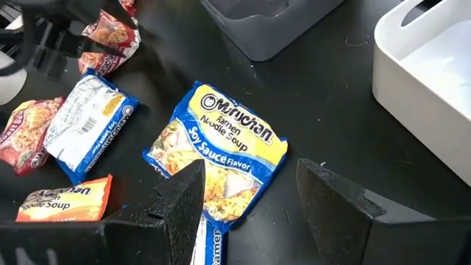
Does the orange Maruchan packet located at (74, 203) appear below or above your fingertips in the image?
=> below
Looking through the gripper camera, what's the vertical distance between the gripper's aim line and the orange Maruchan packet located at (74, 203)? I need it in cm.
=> 12.9 down
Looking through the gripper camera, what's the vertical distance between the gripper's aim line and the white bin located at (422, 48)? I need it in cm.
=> 4.9 up
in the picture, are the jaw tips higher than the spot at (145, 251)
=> yes
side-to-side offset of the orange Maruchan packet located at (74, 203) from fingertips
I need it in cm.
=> 20.7 left
